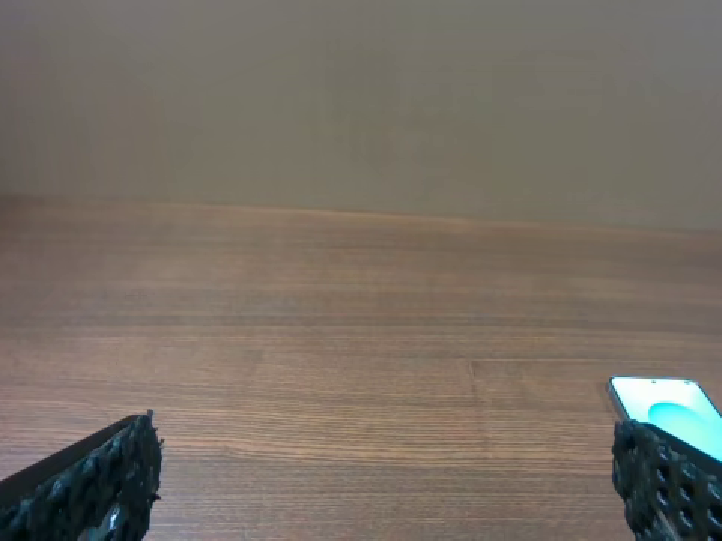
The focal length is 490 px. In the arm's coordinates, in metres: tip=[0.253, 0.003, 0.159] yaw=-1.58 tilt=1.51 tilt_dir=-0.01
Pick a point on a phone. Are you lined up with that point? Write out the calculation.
Phone: at (668, 403)
Where the gripper would land if lowered straight down: below the picture
Gap right in the picture ≈ 0.206 m
Gap up in the picture ≈ 0.192 m
Picture right, in the arm's axes = (cos(yaw), sin(yaw)) = (cos(-1.58), sin(-1.58)) = (-0.009, -1.000)
Picture up, in the arm's axes = (-sin(yaw), cos(yaw)) = (1.000, -0.009)
Move = gap right * picture right + gap up * picture up = 0.206 * (-0.009, -1.000) + 0.192 * (1.000, -0.009) = (0.190, -0.208) m
Target = tip + move = (0.253, 0.003) + (0.190, -0.208) = (0.443, -0.205) m
Distance to move = sqrt(0.190^2 + (-0.208)^2) = 0.282 m
Lined up (within 0.02 m)? 0.282 >= 0.02, so no
